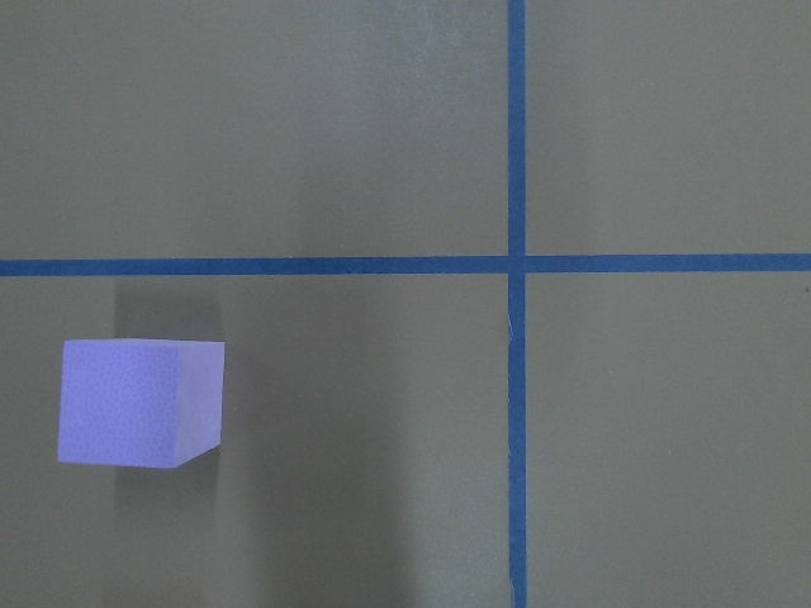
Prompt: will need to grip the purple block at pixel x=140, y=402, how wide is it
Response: ~8.3 cm

